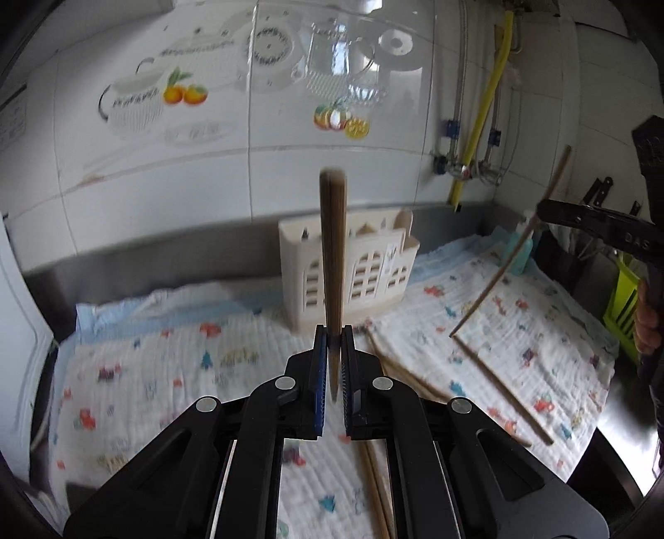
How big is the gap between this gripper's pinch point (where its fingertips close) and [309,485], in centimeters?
17.7

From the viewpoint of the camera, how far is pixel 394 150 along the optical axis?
1.419ft

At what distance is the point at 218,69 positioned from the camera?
24.3 centimetres

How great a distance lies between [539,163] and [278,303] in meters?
0.71

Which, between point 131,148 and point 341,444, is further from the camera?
point 131,148

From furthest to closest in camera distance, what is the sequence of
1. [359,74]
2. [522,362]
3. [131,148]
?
[359,74] → [522,362] → [131,148]

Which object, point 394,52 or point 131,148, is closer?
point 131,148

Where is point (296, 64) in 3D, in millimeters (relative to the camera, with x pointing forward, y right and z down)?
(283, -57, -299)

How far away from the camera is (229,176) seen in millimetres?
339

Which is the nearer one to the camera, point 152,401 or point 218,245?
point 152,401

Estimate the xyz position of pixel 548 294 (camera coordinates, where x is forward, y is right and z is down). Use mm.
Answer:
(451, 511, 64)

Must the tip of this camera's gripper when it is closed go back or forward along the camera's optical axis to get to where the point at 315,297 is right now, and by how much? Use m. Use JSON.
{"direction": "forward", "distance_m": 0.187}

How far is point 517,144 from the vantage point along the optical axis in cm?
50.9

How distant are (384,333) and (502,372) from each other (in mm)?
190

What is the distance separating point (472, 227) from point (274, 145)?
0.54 metres

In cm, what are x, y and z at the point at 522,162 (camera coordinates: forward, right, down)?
(51.4, 50.9, -28.9)

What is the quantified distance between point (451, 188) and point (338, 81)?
364 millimetres

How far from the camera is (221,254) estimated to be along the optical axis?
0.37 metres

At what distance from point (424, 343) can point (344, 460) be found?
200 millimetres

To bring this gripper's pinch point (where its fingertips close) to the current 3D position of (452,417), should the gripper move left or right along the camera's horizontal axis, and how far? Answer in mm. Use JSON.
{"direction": "right", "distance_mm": 32}

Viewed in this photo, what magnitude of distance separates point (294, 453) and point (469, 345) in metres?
0.28

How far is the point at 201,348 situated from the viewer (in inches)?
11.71

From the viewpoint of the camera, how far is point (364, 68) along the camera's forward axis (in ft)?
1.06

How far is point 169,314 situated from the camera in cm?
33.1

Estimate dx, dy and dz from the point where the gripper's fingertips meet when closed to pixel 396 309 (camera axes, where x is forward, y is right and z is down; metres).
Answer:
(0.267, 0.098, 0.032)

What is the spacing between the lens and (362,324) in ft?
1.21

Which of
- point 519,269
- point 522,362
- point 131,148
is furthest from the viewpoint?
point 519,269
